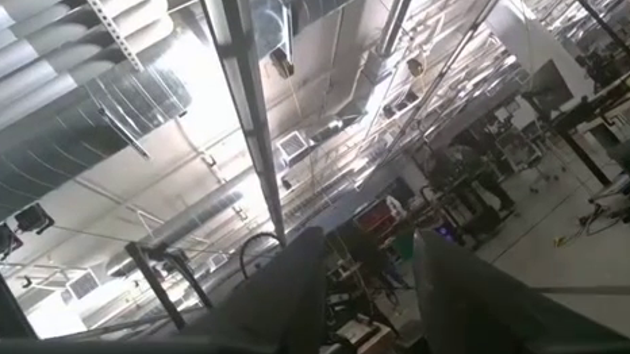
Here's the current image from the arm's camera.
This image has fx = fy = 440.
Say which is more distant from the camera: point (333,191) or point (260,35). Point (333,191)
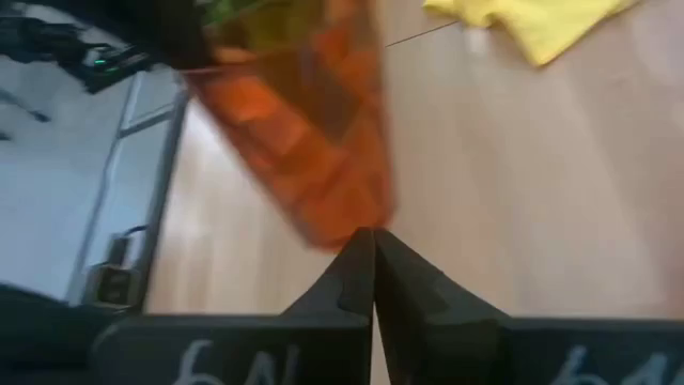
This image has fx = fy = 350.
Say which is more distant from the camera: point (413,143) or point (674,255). Point (413,143)
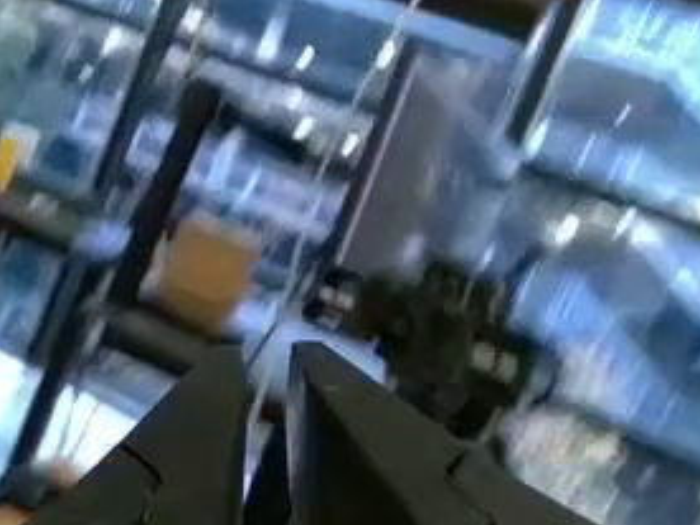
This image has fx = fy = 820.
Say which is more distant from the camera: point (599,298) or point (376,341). Point (599,298)
